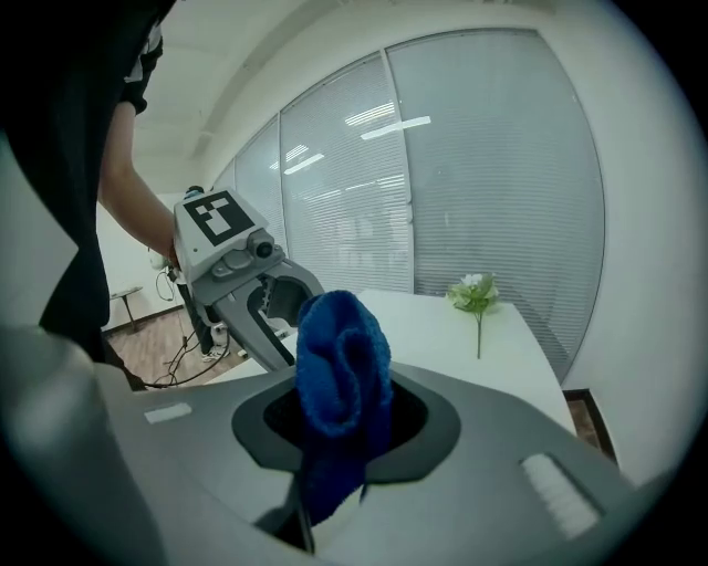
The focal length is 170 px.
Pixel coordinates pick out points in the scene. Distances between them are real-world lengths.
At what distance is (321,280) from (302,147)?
1.077 metres

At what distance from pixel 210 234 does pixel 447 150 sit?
99.0cm

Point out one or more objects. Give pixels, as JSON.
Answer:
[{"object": "cloth", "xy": [337, 365]}]

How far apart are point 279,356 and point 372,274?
95.3 centimetres

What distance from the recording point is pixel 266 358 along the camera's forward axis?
4.44 inches

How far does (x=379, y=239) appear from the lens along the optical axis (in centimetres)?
96.7

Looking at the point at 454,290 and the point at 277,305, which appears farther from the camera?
the point at 454,290

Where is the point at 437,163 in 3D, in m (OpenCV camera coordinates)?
(0.426, -0.572, 0.692)

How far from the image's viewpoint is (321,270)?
1.285 meters

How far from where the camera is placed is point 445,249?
0.784m

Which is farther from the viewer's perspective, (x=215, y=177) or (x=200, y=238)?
(x=215, y=177)

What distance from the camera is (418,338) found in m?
0.366

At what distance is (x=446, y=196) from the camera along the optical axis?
71.7cm

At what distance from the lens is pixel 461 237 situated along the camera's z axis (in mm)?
726

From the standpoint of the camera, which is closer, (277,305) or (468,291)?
(277,305)

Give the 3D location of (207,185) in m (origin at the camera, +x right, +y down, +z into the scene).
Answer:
(-2.468, -1.561, 2.095)

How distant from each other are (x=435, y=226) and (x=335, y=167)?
0.747 m

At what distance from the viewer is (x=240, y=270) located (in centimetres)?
13.3
